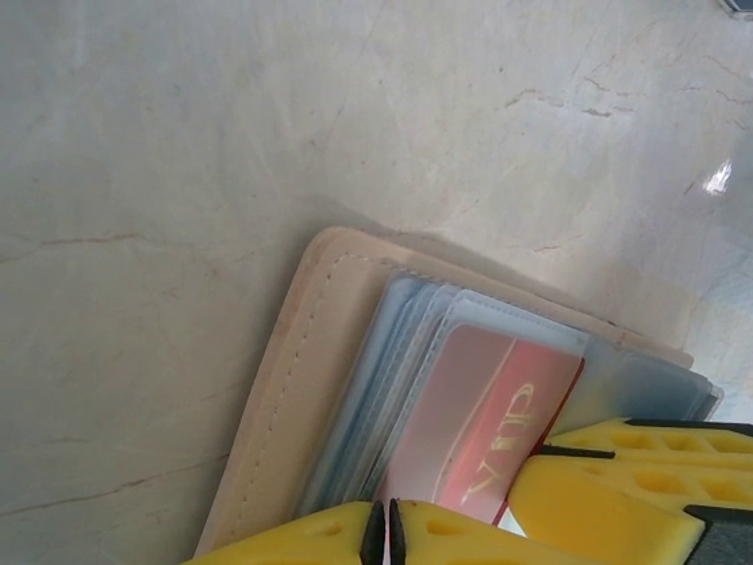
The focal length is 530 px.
Give the pixel coordinates of the card holder.

(294, 391)

Can you see a red credit card?

Yes.

